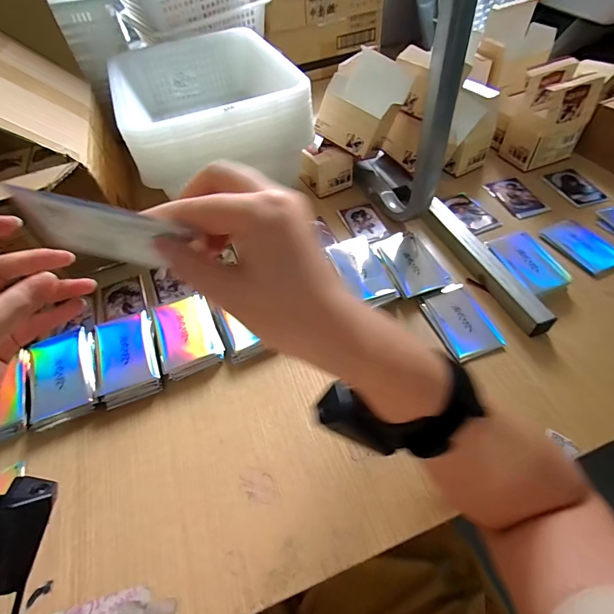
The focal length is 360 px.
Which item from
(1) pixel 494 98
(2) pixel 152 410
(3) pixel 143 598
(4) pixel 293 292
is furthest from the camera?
(1) pixel 494 98

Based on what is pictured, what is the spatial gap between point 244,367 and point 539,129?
585mm

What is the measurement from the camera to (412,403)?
0.207 metres

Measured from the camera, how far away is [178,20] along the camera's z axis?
69.0 cm

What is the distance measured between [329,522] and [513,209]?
520 millimetres

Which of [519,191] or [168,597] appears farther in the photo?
[519,191]

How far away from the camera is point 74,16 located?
61.0 centimetres

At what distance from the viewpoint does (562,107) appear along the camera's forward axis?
0.560 m

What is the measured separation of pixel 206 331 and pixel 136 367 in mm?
89

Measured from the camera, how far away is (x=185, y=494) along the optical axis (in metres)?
0.351

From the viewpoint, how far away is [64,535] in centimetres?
34.2

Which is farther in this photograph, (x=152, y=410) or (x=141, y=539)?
(x=152, y=410)

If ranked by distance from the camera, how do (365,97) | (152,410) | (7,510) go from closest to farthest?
(7,510) < (152,410) < (365,97)

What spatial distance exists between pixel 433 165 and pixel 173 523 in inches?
18.60

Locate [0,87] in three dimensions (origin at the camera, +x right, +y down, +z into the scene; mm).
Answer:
(-374, -269, 442)

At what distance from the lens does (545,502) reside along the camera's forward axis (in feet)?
0.742

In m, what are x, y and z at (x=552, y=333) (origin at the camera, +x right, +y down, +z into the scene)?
(0.288, 0.031, 0.425)

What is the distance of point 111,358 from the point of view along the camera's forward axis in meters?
0.424

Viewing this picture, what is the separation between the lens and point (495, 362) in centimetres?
40.7

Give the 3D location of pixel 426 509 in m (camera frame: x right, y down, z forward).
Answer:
(0.107, 0.181, 0.324)

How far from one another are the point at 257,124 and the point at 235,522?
0.469m

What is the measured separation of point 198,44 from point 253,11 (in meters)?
0.166

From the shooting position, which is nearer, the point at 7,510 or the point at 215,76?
the point at 7,510
